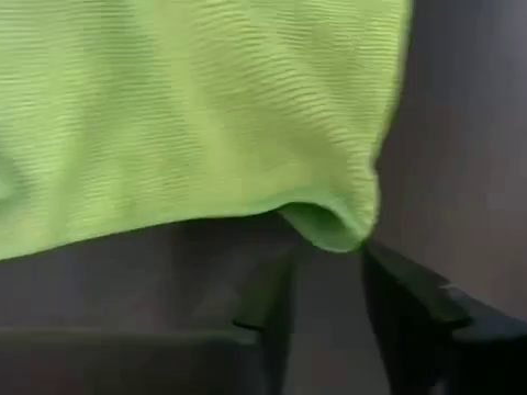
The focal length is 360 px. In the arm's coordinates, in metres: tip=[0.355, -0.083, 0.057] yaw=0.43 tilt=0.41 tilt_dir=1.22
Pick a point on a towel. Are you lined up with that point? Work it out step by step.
Towel: at (144, 113)
Spot straight below the gripper: (286, 235)
Offset right in the image ≈ -0.055 m
Offset up in the image ≈ 0.048 m
Image right, in the arm's axes = (cos(yaw), sin(yaw)) = (cos(0.43), sin(0.43)) = (0.909, 0.417)
Image up, in the arm's axes = (-sin(yaw), cos(yaw)) = (-0.417, 0.909)
Move = offset right * image right + offset up * image up = -0.055 * (0.909, 0.417) + 0.048 * (-0.417, 0.909) = (-0.070, 0.021) m
Target = tip + move = (0.355, -0.083) + (-0.070, 0.021) = (0.285, -0.062) m
Length of the move = sqrt((-0.070)^2 + 0.021^2) = 0.073 m
Lined up (within 0.02 m)? 0.073 >= 0.02, so no
